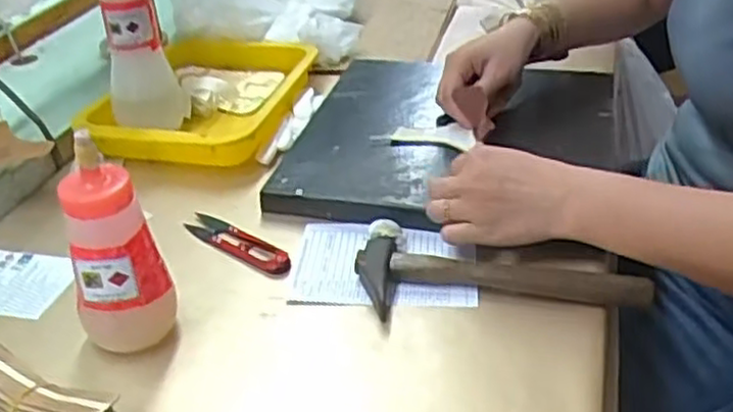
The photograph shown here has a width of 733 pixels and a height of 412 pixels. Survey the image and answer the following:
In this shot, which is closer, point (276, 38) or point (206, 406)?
point (206, 406)

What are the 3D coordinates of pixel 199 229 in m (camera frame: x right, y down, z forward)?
(-0.143, 0.021, 0.651)

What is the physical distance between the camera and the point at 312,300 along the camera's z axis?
56.7cm

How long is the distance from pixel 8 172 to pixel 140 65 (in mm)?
161

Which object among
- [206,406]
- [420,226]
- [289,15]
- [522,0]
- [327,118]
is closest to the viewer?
[206,406]

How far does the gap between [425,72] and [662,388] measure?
15.93 inches

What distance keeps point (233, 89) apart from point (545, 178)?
0.414 meters

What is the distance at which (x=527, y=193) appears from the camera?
1.775ft

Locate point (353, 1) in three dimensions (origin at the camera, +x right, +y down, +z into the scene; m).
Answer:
(-0.017, -0.273, 1.015)

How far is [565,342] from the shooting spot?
1.745ft

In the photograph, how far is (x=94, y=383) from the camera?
19.66 inches

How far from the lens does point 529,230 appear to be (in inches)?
21.81

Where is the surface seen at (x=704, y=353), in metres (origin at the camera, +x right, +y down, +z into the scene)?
(0.282, 0.123, 0.634)

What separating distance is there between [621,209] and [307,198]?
26.2 cm

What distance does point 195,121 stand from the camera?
81.1cm

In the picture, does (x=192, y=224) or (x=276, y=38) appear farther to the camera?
(x=276, y=38)

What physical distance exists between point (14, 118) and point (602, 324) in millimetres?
563

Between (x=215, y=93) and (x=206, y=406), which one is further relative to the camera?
(x=215, y=93)

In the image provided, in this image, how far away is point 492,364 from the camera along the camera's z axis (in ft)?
1.691

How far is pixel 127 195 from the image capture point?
48.1 centimetres

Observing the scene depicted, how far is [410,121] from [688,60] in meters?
0.266

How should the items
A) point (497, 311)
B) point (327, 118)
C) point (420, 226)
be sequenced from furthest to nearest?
point (327, 118) > point (420, 226) > point (497, 311)

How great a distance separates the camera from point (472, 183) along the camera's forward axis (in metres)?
0.569
